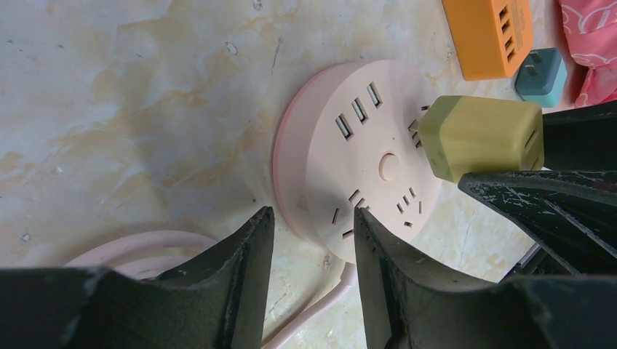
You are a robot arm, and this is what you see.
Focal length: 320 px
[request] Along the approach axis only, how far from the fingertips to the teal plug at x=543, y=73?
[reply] About 6.7 inches.
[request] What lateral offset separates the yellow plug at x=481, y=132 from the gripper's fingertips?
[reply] 2.7 inches right.
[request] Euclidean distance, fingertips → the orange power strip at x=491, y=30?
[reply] About 6.8 inches.
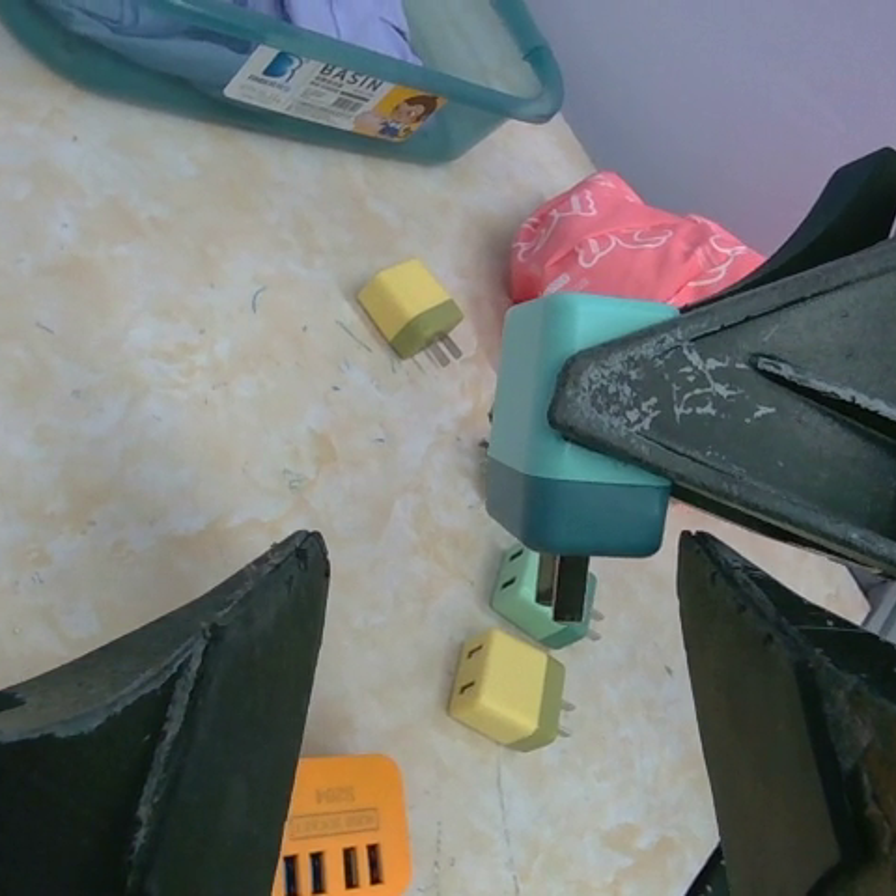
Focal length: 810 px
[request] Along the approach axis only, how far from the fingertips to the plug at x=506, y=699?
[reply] About 2.4 inches.
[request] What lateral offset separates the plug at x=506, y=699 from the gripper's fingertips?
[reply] 0.1 inches right.
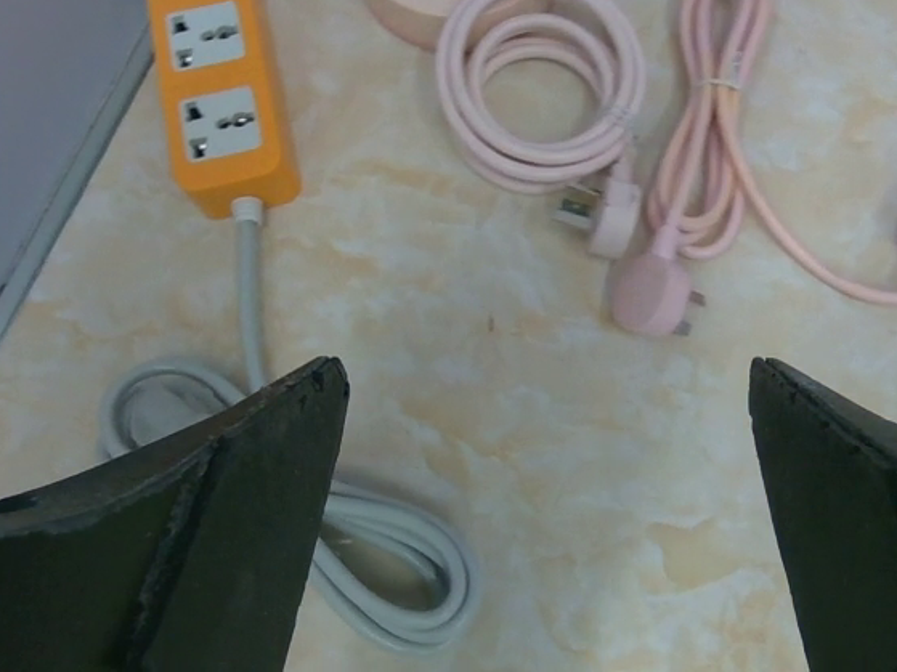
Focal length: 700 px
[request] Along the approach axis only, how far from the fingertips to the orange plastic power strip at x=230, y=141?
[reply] About 6.6 inches.
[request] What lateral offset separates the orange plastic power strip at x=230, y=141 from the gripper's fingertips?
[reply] 5.6 inches left.
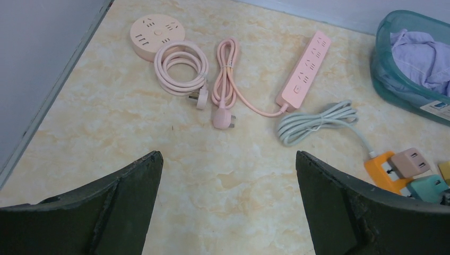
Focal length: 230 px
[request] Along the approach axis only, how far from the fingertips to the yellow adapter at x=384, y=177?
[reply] About 4.3 inches.
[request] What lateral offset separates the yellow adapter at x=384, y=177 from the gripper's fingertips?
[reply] 10.8 inches right.
